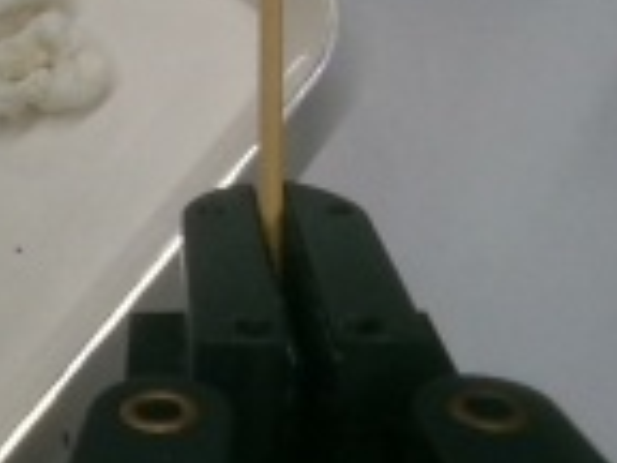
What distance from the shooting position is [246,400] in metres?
0.08

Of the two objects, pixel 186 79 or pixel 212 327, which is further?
pixel 186 79

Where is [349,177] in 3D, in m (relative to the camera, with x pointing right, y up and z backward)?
(0.007, 0.011, -0.185)

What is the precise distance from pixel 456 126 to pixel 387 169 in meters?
0.02

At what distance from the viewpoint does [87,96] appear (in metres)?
0.18

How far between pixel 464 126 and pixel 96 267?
8.0 cm

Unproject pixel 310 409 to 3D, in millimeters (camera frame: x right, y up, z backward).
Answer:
(0, -15, -80)

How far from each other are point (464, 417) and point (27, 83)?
0.13 metres

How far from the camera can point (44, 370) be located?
0.505 ft

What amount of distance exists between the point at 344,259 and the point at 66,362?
83 mm

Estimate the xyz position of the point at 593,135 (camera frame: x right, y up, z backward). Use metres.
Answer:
(0.056, 0.020, -0.198)

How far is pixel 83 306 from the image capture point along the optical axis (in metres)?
0.16

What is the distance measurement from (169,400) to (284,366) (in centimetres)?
1.1

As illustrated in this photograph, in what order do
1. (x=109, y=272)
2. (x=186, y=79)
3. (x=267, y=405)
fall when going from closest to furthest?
(x=267, y=405)
(x=109, y=272)
(x=186, y=79)

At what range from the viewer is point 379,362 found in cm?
7.5

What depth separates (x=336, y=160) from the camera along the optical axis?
18.6 cm

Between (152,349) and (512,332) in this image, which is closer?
(152,349)

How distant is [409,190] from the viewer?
0.18 meters

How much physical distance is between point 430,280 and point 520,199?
1.04 inches

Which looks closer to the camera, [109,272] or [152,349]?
[152,349]

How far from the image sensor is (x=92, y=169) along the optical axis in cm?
17.5

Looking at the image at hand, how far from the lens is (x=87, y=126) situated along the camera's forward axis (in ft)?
0.59

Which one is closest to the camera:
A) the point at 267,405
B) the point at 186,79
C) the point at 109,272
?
the point at 267,405
